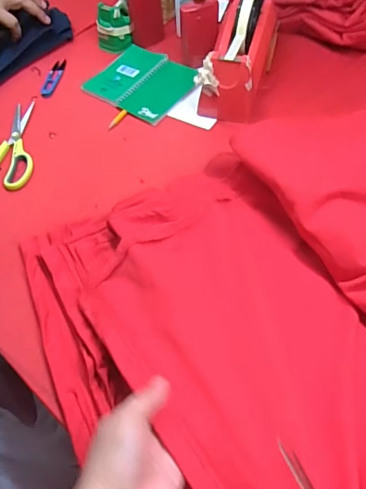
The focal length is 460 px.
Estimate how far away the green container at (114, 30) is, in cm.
79.0
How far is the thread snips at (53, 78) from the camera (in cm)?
78.4
